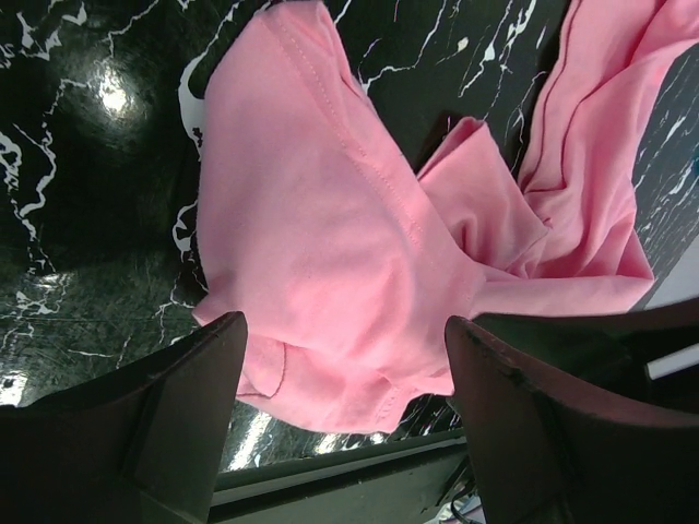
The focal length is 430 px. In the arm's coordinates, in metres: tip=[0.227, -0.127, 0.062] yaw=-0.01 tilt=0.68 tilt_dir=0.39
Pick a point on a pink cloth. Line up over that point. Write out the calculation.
Pink cloth: pixel (347, 257)
Where the gripper would land: (295, 273)
Error right in the picture: about 0.027 m
Error up in the picture: about -0.004 m
Picture right, in the arm's axes = (cos(yaw), sin(yaw)) = (cos(-0.01), sin(-0.01)) = (1.000, -0.010)
Picture up, in the arm's axes = (-sin(yaw), cos(yaw)) = (0.010, 1.000)
Move = error right * picture right + error up * picture up = 0.027 * (1.000, -0.010) + (-0.004) * (0.010, 1.000) = (0.027, -0.004) m
Target = tip + move = (0.227, -0.127) + (0.027, -0.004) = (0.254, -0.131) m
Distance to move = sqrt(0.027^2 + (-0.004)^2) = 0.027 m
Lined up already (within 0.02 m)? 0.027 >= 0.02, so no
